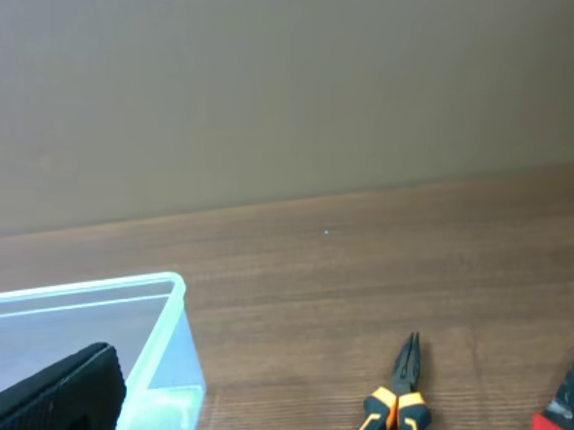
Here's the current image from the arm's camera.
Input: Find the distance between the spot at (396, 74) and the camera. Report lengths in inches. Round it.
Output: 22 inches
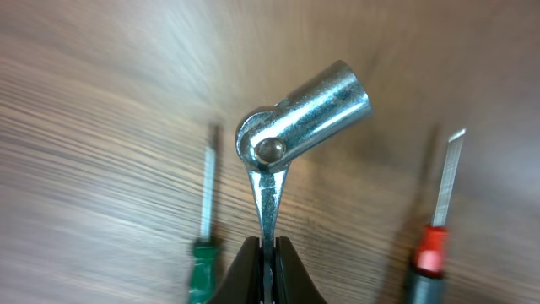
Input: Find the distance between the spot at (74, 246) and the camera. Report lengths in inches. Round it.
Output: 6 inches
